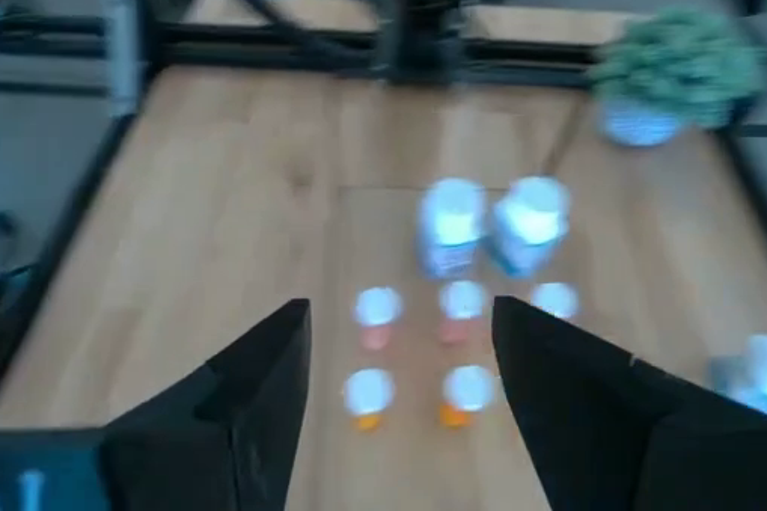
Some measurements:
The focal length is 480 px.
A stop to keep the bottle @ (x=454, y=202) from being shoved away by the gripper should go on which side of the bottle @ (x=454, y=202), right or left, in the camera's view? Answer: Right
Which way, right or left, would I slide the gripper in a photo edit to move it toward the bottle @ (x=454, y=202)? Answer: Right
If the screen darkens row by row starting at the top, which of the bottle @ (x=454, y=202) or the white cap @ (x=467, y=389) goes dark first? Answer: The bottle
